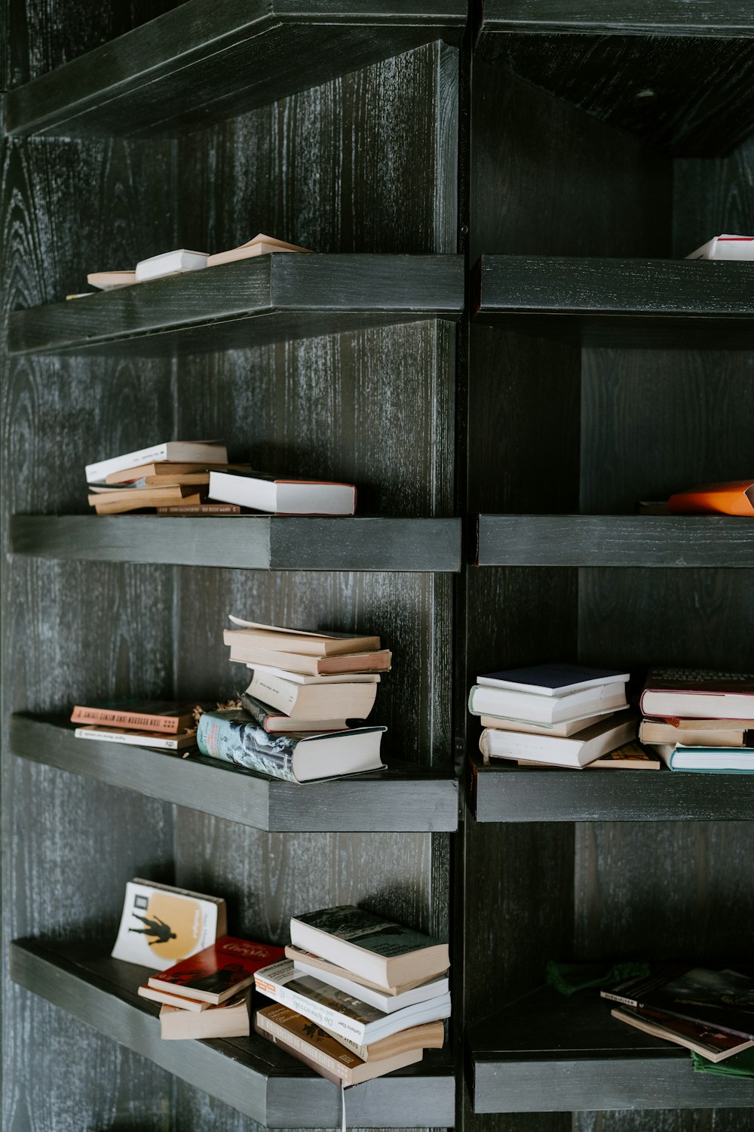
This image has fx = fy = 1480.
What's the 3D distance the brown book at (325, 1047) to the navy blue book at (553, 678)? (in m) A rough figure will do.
0.5 m.

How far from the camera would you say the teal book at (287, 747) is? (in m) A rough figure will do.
1.8 m.

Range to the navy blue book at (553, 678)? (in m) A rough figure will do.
1.8 m.

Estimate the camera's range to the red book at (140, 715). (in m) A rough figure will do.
2.0 m.

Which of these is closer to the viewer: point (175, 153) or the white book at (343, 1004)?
The white book at (343, 1004).

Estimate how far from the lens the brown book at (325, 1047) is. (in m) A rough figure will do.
1.8 m.

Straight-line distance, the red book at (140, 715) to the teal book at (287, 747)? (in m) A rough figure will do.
0.3 m.

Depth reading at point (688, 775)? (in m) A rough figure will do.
1.8 m.

